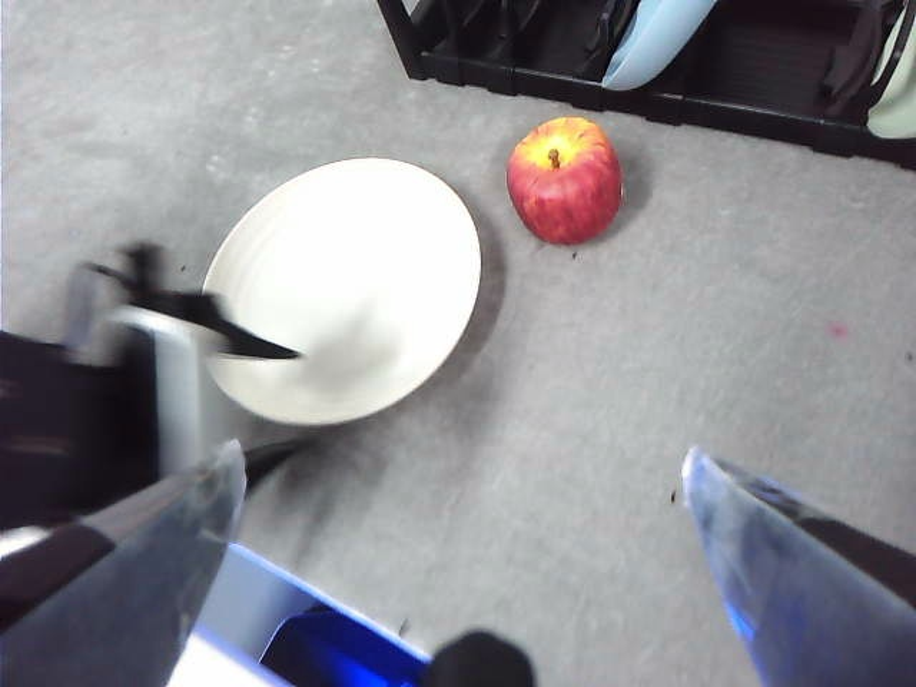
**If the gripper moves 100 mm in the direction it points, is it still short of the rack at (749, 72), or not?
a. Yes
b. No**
a

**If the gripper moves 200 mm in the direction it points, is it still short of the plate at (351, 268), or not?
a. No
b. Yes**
b

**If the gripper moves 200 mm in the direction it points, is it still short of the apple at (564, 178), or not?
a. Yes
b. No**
a

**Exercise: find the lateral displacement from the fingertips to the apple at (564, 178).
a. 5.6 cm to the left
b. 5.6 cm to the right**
b

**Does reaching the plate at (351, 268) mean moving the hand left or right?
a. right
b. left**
b

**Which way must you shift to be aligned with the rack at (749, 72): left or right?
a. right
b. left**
a

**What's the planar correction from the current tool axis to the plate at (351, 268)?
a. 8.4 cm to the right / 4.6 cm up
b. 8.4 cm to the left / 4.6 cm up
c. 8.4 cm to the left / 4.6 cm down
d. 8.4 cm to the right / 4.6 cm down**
c

